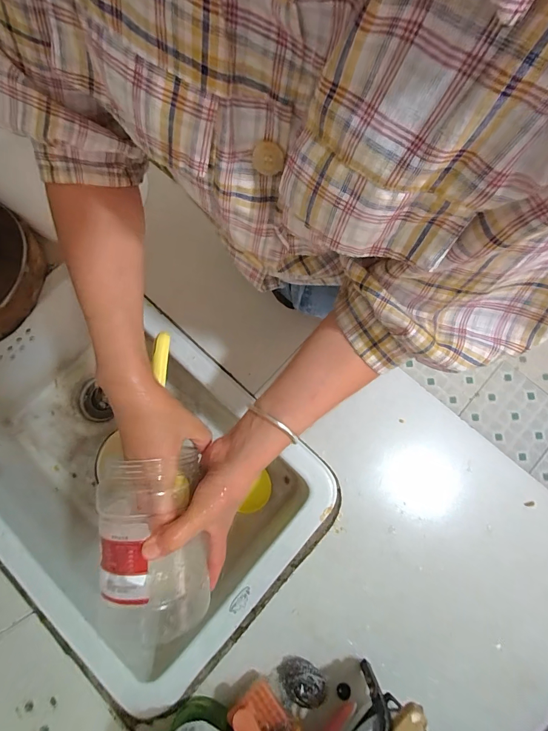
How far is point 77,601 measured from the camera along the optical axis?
485 mm

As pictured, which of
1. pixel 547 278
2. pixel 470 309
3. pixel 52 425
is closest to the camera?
pixel 547 278

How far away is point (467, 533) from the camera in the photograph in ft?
1.65

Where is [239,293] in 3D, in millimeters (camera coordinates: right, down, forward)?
(-59, -122, 591)

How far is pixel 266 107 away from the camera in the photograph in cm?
19.9

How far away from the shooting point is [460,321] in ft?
0.94

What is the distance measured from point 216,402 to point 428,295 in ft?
1.72

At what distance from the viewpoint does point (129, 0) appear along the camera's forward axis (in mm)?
160

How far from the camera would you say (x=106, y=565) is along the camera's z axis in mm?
299

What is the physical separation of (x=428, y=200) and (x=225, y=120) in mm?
118

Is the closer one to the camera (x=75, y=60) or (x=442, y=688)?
(x=75, y=60)

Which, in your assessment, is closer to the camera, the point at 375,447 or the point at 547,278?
the point at 547,278

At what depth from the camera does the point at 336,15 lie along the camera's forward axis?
0.15 m

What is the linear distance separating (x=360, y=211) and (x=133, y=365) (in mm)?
230

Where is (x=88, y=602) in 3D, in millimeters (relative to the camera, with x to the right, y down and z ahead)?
(-261, 333, 493)

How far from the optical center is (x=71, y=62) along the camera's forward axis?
205 millimetres

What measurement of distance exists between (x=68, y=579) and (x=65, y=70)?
0.59 metres

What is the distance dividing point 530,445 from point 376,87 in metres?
1.46

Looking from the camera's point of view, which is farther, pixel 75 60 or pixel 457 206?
pixel 75 60

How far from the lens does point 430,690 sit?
45.0 cm

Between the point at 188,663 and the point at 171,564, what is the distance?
24.0 cm

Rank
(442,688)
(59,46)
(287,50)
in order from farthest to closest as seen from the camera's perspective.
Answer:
1. (442,688)
2. (59,46)
3. (287,50)

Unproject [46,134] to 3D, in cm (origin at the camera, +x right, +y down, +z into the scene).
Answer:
(-15.9, -16.2, 24.5)
